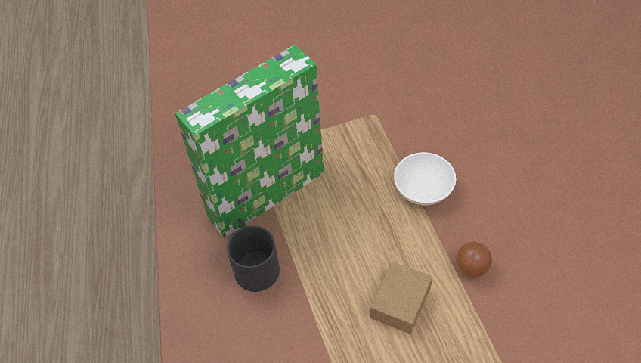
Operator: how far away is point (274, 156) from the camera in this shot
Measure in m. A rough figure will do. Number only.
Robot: 1.2
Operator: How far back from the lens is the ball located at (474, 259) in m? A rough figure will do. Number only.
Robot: 1.2
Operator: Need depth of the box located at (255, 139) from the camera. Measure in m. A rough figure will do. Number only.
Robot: 1.2
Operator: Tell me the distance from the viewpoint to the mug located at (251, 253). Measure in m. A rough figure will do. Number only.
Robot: 1.3
